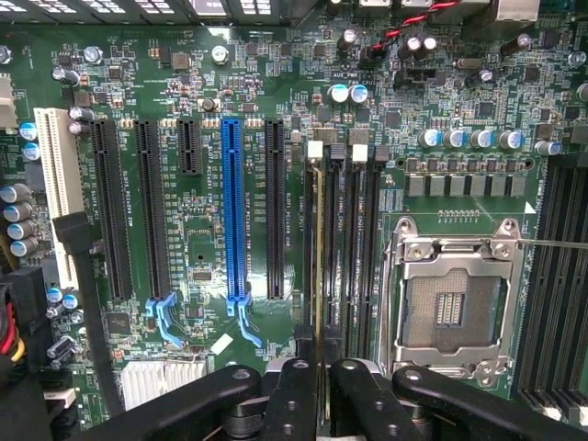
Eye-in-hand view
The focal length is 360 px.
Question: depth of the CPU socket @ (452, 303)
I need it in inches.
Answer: The camera is 7.8 in from the CPU socket @ (452, 303).

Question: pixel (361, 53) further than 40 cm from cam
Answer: no

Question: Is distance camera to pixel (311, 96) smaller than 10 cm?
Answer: no

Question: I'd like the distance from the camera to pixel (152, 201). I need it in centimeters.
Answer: I'd estimate 18.0 cm.

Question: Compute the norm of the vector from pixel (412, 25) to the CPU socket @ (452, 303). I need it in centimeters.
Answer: About 14.3 cm apart.

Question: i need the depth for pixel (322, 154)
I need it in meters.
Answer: 0.162 m, roughly.

